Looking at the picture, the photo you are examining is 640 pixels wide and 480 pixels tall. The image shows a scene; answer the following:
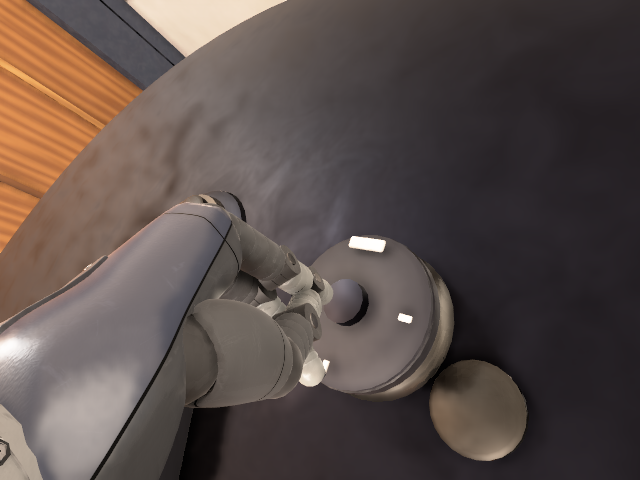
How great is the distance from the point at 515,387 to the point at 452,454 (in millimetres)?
51

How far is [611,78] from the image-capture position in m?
0.247

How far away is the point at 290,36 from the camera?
0.506 m

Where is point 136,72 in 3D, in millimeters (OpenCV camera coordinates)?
(-905, -826, 1906)

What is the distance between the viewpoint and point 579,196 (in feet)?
0.752

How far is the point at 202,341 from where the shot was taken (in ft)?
0.308

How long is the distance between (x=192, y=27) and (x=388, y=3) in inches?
68.95

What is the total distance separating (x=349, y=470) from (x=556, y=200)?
0.209 metres

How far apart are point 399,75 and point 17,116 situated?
1.886 meters

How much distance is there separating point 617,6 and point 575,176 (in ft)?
0.456

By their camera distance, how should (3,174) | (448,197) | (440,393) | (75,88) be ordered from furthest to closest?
(75,88)
(3,174)
(448,197)
(440,393)

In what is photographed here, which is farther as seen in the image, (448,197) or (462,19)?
(462,19)

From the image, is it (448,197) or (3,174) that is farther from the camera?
(3,174)

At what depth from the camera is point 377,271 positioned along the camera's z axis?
239 mm

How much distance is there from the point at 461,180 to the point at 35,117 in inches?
78.44

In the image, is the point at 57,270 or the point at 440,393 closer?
the point at 440,393

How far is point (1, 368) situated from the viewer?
6.5cm

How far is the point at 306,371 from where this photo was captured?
0.586 ft

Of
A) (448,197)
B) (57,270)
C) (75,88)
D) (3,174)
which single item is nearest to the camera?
(448,197)

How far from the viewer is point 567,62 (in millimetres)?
269

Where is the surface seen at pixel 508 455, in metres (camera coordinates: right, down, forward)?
(0.097, 0.110, 0.198)

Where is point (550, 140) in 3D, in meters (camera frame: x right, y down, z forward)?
(0.151, -0.065, 0.253)

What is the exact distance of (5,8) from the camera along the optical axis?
1.560 meters
